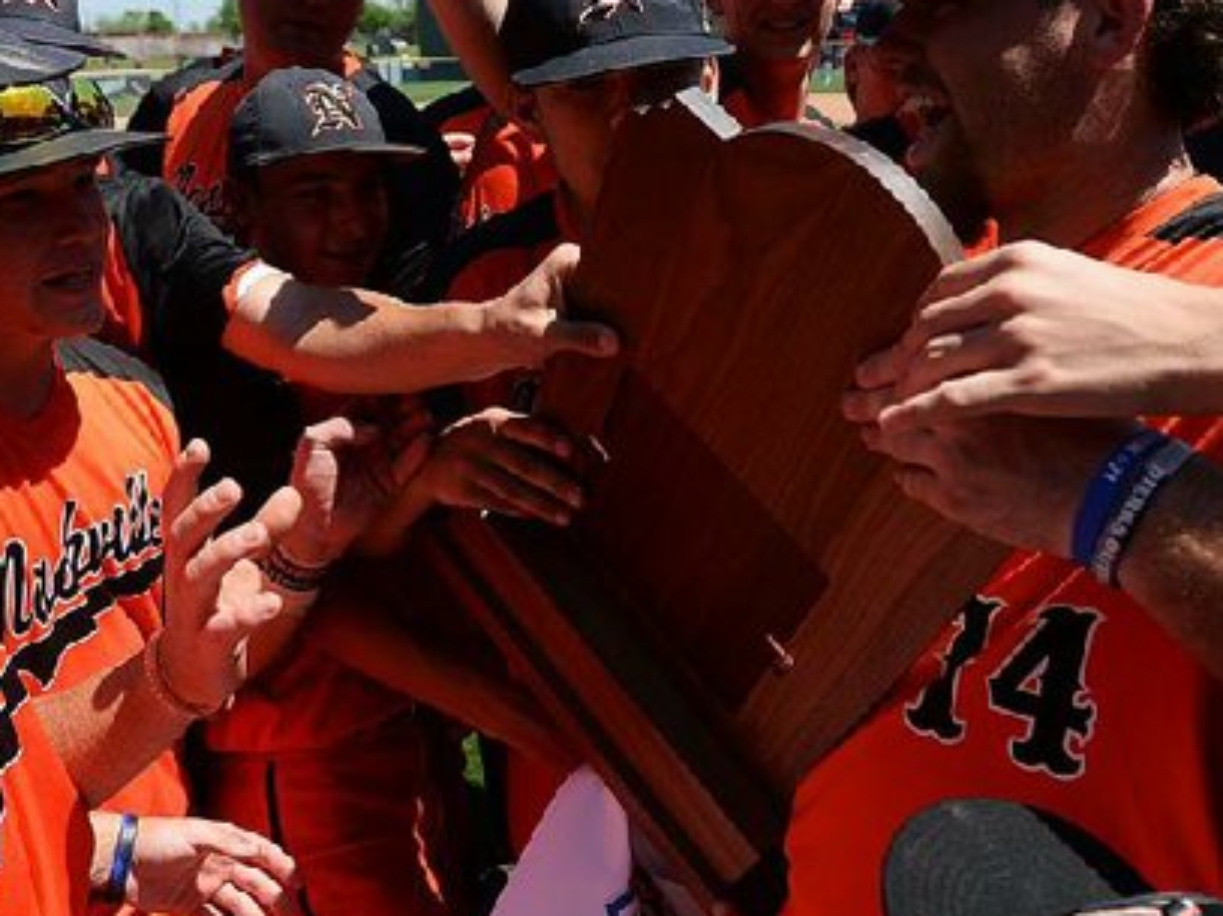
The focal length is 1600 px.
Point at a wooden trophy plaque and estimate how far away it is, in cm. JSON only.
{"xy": [725, 488], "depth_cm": 82.1}
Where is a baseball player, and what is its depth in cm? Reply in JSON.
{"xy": [1050, 647], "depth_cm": 87.5}
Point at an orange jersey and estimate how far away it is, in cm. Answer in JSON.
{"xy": [1128, 686], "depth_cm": 85.1}
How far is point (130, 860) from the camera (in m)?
1.144
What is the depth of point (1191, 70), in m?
0.959
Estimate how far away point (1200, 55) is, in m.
0.957
